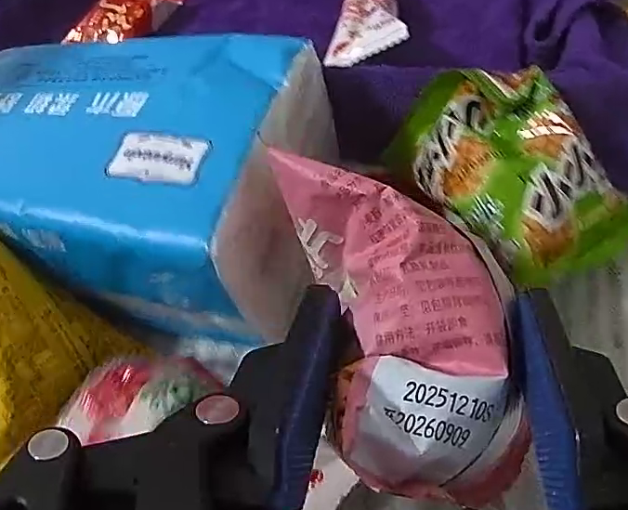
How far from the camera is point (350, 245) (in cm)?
11.5

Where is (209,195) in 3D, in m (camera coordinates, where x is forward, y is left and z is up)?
(0.133, 0.025, 0.013)

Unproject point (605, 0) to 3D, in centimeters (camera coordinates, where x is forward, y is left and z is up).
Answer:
(18.5, -11.1, 9.8)

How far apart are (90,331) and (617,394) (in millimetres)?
136

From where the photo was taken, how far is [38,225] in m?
0.14

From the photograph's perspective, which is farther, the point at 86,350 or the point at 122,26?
the point at 122,26

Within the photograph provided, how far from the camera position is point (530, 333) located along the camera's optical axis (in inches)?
3.84

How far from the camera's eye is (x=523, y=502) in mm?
126

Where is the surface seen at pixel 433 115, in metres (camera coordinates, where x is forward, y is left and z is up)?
(0.166, -0.036, 0.042)

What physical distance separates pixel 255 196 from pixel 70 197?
0.165 ft

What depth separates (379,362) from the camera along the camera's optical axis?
3.96 inches

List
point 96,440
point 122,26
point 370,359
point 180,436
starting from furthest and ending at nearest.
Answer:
point 122,26 → point 96,440 → point 370,359 → point 180,436

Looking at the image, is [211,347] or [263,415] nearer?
[263,415]

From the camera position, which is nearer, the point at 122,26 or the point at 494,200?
the point at 494,200

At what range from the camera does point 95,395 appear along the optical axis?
144mm

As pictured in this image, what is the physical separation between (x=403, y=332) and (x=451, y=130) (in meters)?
0.08

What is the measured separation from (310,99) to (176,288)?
74 mm

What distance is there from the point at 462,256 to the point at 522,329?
0.02 m

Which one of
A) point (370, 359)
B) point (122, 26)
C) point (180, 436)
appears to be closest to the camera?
point (180, 436)

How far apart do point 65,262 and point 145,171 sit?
38 millimetres

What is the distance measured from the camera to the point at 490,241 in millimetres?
143

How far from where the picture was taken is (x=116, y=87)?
0.535 ft

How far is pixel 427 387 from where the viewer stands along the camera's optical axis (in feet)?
0.31
